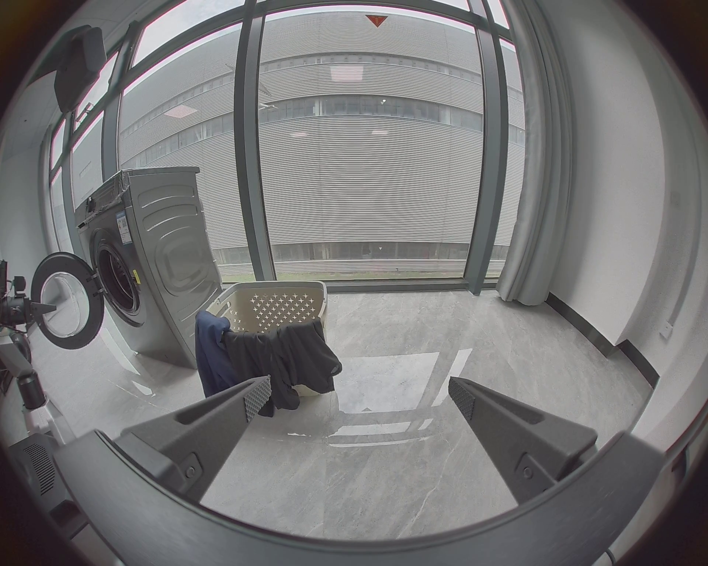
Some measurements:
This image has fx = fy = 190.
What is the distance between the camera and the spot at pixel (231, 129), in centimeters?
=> 83.7 centimeters from the camera.
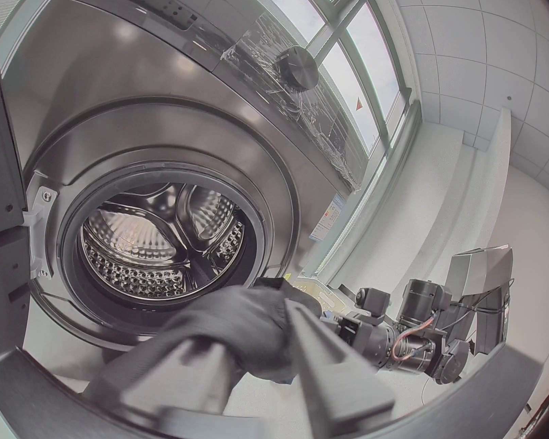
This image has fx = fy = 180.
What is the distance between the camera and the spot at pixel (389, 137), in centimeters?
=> 190.8 centimeters from the camera.
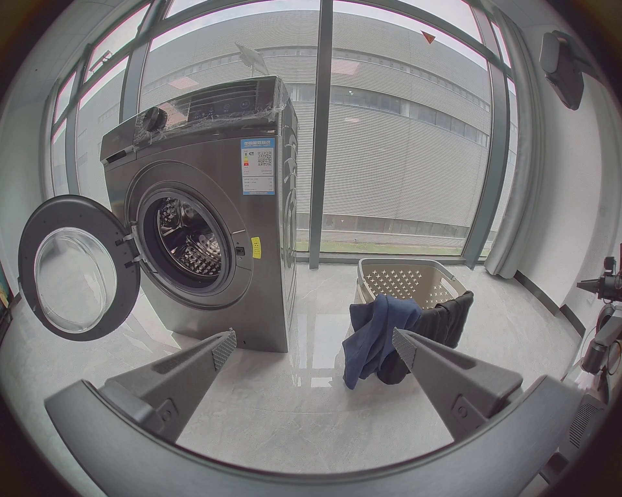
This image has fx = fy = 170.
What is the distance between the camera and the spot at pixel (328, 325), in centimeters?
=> 75.0 centimeters from the camera.
